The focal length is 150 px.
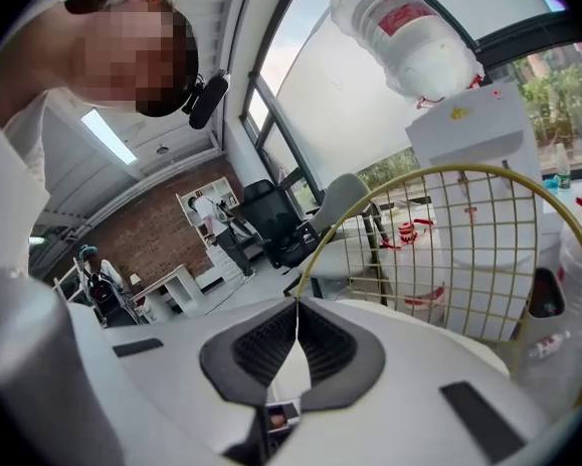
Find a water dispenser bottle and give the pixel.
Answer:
(413, 32)

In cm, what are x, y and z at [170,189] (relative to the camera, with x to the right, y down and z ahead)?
(-260.7, -89.6, 271.8)

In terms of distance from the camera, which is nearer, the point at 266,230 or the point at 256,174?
the point at 266,230

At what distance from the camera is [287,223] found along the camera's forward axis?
1.497 m

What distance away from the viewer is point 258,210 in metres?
1.435

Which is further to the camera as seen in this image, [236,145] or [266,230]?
[236,145]

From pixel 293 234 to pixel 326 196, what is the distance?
2.192 ft

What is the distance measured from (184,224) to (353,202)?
10.799 ft

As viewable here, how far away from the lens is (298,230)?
95.5 cm

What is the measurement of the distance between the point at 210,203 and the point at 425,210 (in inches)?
96.87

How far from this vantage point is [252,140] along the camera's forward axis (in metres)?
2.302

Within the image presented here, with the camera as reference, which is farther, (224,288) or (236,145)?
(224,288)

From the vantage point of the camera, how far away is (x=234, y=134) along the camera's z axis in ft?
7.214

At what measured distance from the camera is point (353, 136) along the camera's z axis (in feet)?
3.410

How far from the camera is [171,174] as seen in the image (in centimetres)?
260.6

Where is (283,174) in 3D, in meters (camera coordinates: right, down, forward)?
(-0.119, -0.951, 2.368)

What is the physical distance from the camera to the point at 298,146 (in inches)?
63.00

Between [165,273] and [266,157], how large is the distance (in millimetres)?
3131
